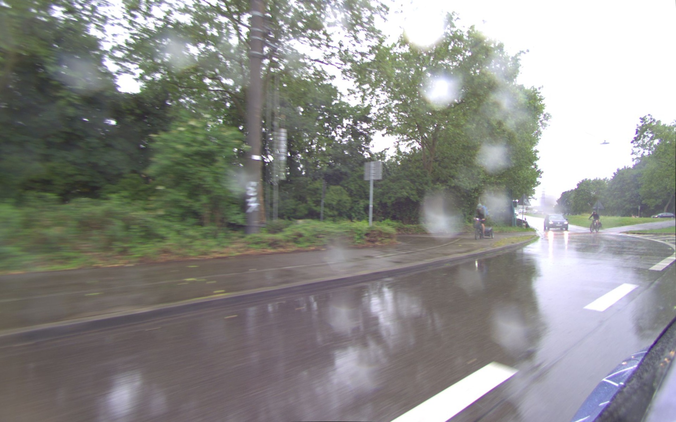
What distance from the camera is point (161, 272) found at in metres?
8.53

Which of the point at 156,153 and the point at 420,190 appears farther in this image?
the point at 420,190

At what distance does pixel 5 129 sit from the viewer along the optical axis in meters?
14.6

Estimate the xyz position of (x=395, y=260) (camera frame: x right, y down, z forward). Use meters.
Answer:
(1.65, 1.37, 9.24)

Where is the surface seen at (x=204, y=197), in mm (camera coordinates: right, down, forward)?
(-4034, -294, 10933)

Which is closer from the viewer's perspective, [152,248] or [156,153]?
[152,248]

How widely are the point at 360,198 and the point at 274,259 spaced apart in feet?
45.8

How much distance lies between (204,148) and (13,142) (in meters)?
11.1

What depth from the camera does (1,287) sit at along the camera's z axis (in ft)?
22.6

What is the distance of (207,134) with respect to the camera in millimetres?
10342

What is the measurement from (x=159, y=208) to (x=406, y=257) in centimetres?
709

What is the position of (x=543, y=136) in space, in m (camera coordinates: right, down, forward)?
(28.51, -9.23, 47.54)

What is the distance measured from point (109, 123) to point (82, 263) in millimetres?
14659

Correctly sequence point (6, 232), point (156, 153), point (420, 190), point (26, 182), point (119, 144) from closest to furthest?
point (6, 232) < point (156, 153) < point (26, 182) < point (119, 144) < point (420, 190)

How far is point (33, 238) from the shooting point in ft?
23.8

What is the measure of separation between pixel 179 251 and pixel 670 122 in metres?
44.9

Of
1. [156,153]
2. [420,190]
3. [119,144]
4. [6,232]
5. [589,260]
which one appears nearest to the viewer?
[6,232]

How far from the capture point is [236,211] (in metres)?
10.4

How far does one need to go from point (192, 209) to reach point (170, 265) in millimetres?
2203

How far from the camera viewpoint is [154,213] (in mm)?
9781

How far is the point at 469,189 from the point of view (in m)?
29.1

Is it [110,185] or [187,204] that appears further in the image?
[110,185]

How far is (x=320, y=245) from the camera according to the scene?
1165 centimetres
